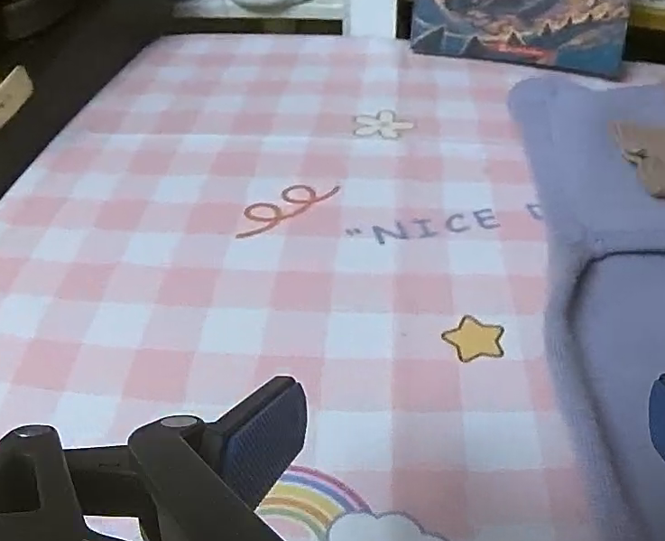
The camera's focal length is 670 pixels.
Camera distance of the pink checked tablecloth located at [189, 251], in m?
0.320
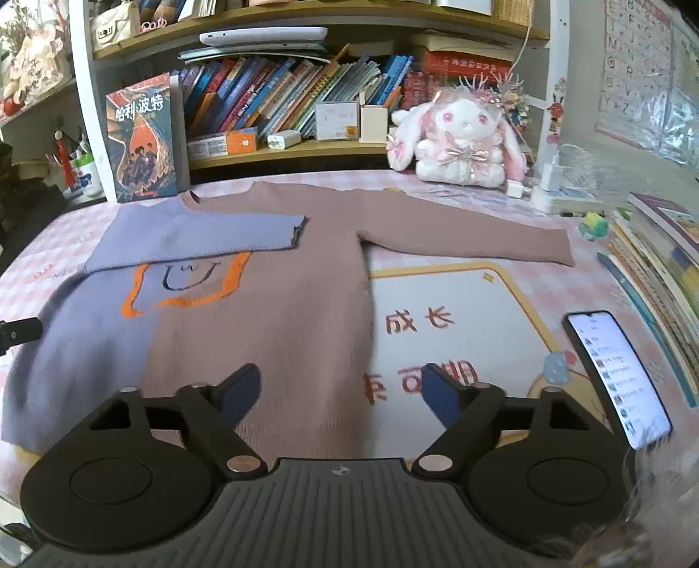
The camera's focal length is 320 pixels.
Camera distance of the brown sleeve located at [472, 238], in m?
0.375
